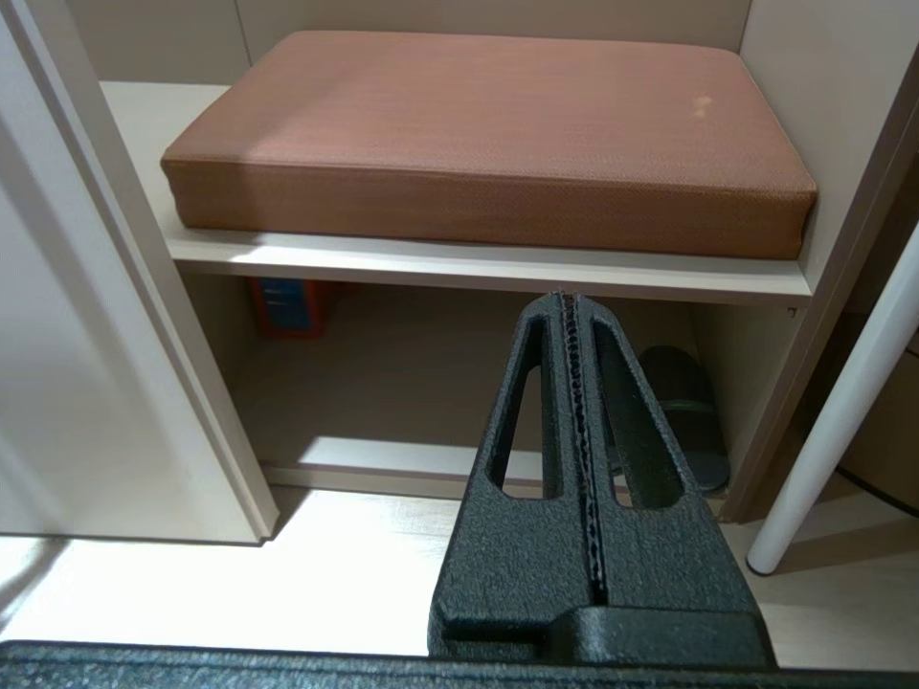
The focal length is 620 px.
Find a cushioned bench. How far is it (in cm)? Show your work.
Location: (483, 123)
Opposite edges: (192, 123), (799, 156)
Size in pixels = sqrt((799 - 192)^2 + (156 - 123)^2) = 608 px
Real size ≈ 65.8 cm
Depth = focal length * real size / size in pixels = 620 * 65.8 / 608 = 67.1 cm
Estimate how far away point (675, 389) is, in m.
0.952
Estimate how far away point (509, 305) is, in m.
1.148
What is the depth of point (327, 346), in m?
1.063
